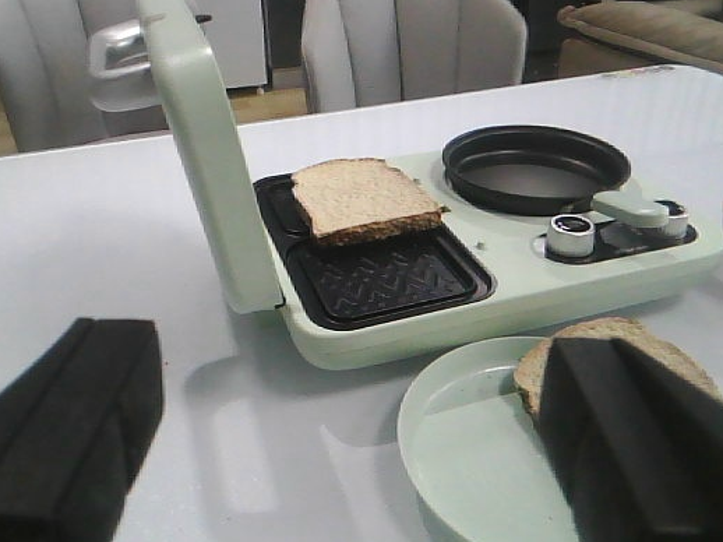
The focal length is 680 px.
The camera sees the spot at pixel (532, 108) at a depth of 0.964 m.
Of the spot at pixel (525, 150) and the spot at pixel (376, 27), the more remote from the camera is the spot at pixel (376, 27).
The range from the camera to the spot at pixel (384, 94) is 1.450 m.
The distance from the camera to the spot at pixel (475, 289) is 0.477 m.
